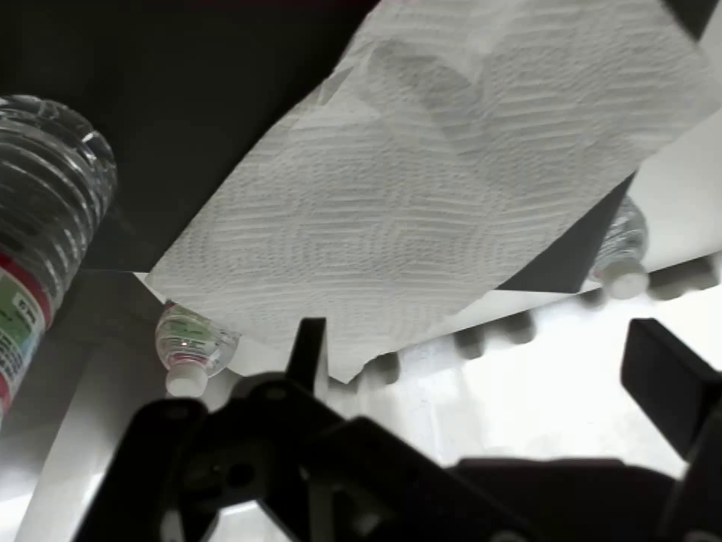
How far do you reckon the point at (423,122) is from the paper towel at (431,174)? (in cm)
roughly 2.9 cm
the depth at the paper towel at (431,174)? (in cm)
27.4 cm, roughly.
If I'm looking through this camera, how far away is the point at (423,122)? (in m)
Close to 0.254 m.
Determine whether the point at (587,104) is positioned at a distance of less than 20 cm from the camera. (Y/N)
N
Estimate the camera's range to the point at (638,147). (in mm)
Close to 270 mm.
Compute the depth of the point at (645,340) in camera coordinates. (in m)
Roughly 0.145 m from the viewpoint.
